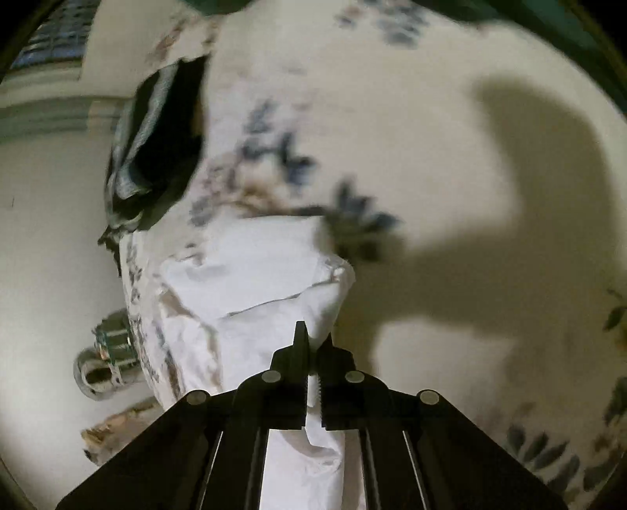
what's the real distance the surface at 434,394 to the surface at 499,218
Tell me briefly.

3.4 inches or so.

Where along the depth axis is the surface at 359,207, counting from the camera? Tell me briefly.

Close to 5.3 inches.

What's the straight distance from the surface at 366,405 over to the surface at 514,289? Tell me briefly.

Around 3.5 inches, point to point.

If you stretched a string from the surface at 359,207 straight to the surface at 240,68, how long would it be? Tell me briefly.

9.1 inches

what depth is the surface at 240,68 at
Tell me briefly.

Depth: 7.6 inches.

